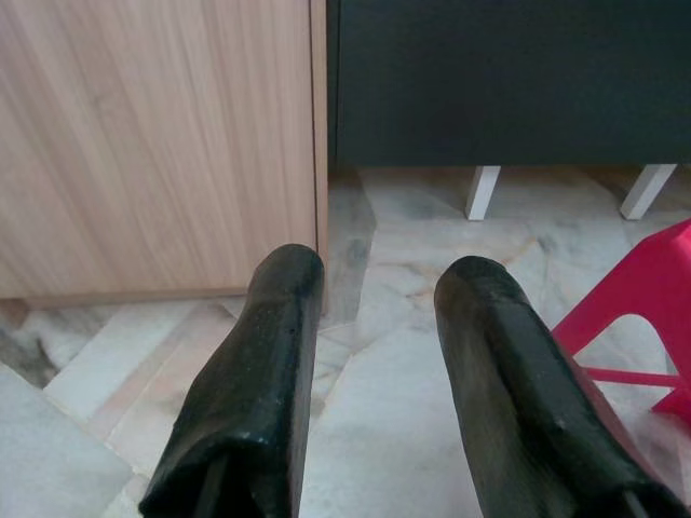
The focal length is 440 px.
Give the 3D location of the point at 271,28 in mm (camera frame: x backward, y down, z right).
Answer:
(-464, -241, -87)

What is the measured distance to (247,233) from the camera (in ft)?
2.200

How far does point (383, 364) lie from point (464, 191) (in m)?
0.565

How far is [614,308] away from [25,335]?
3.028 ft

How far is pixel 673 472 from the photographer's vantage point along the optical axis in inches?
25.95

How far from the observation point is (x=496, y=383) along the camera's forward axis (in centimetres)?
6.7

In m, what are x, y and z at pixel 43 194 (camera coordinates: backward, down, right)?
(-0.585, -0.081, -0.418)

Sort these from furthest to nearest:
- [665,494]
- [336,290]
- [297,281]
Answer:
[336,290]
[297,281]
[665,494]

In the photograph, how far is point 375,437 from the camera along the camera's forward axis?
677mm

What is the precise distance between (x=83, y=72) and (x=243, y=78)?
172 mm

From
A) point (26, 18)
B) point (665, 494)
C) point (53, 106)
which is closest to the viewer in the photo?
point (665, 494)

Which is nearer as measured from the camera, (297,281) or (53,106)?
(297,281)

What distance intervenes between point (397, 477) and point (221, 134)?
0.536m

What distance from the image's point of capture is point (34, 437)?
654 millimetres

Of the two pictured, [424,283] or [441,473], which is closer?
[441,473]

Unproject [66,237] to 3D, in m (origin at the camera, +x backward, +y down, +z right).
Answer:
(-0.640, -0.026, -0.423)

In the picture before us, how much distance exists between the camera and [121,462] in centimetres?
63.5

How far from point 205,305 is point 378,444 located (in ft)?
1.351

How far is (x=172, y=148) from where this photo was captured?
553mm

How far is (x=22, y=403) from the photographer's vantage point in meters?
0.689

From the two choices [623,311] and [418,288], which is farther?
[418,288]

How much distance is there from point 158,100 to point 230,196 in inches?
6.18

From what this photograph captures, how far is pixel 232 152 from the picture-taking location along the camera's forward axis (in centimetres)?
56.7
